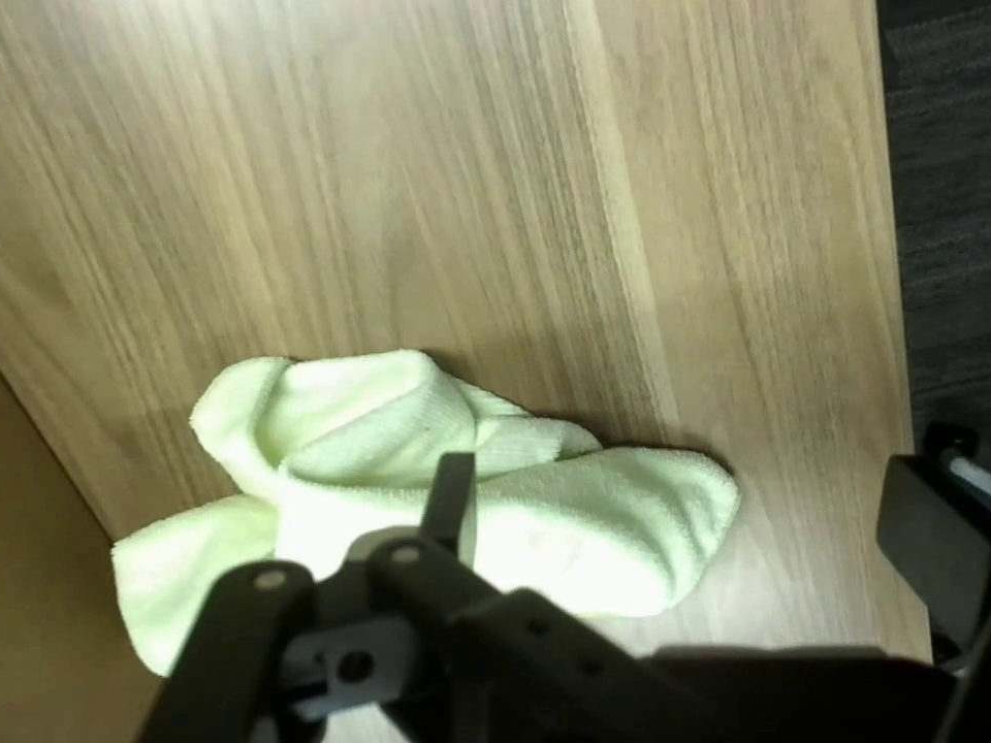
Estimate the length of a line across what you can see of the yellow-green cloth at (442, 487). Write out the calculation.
Real span ≈ 25.3 cm
Edges: (152, 523), (704, 456)
Span in the image = √((704 − 152)² + (523 − 456)²) = 556 px
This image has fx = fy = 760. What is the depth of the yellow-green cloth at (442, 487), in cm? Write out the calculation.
Depth = focal length × real span / span in the image = 760 × 25.3 / 556 = 34.6 cm
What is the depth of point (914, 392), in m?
1.16
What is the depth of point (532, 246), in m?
0.33
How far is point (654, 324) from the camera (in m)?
0.34
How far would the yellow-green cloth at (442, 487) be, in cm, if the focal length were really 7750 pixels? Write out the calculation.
Depth = focal length × real span / span in the image = 7750 × 25.3 / 556 = 352.7 cm
